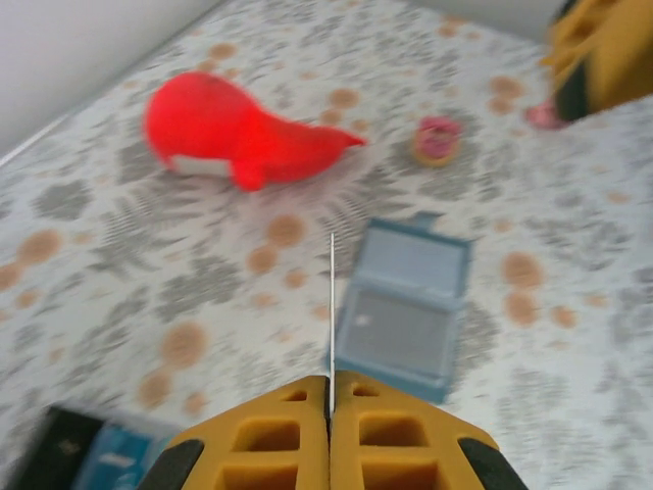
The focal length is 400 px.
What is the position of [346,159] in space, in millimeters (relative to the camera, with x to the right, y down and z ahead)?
(28, -100, 468)

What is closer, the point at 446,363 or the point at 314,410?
the point at 314,410

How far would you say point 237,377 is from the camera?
0.340m

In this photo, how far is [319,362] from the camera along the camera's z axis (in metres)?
0.346

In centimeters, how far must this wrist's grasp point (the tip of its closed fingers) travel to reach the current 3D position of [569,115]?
13.7

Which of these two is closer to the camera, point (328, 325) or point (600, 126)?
point (328, 325)

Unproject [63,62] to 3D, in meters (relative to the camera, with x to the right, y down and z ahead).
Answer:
(-0.347, -0.245, 0.533)

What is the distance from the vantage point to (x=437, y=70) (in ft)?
1.818

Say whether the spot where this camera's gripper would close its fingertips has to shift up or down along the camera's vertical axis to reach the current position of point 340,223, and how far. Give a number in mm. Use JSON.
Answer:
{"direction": "up", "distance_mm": 58}

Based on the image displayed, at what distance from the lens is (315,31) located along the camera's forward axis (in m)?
0.606

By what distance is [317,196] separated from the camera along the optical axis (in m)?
0.440

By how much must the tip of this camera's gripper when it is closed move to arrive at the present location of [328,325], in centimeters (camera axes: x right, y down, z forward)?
(0.3, 3.7, 27.0)

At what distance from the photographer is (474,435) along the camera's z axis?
6.3 centimetres

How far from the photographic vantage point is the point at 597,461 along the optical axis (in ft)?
1.001

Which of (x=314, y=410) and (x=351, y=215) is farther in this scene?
(x=351, y=215)

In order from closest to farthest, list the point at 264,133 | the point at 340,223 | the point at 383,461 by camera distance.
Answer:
1. the point at 383,461
2. the point at 264,133
3. the point at 340,223

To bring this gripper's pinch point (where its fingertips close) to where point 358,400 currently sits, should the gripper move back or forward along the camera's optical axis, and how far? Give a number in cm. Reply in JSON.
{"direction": "back", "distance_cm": 1.8}

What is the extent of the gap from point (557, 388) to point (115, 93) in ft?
1.990

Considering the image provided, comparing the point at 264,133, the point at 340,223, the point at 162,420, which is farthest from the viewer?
the point at 340,223

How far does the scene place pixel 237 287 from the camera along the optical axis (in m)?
0.384

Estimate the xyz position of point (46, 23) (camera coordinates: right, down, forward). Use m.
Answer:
(-0.342, -0.275, 0.494)

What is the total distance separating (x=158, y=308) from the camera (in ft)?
1.222

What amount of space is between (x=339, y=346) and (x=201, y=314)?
130mm

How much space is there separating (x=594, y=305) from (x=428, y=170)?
0.699ft

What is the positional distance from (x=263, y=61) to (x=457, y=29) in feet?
0.986

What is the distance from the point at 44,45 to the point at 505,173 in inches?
23.13

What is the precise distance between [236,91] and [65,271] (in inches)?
9.72
